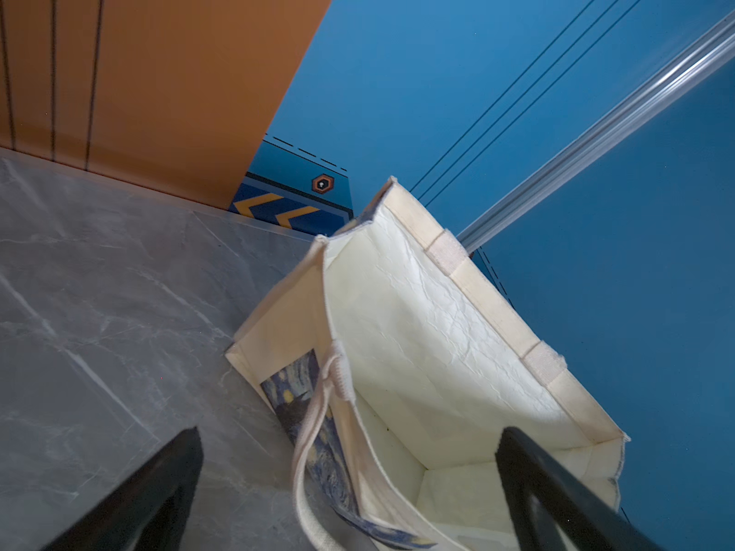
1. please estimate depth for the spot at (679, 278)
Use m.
About 0.566 m.
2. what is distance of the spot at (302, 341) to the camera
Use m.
0.275 m, roughly.
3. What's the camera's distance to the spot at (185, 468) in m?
Looks like 0.082 m.
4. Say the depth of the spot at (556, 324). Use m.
0.697 m or so.
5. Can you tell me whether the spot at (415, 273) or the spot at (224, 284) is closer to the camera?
Looks like the spot at (415, 273).
